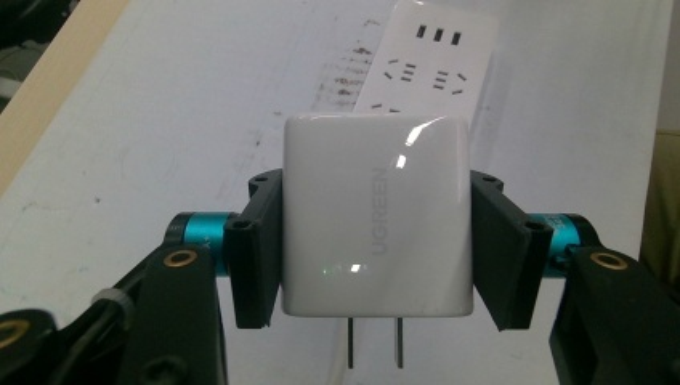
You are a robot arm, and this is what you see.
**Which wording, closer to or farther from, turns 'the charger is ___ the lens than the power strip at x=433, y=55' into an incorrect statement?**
farther from

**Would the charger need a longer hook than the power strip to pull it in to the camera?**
no

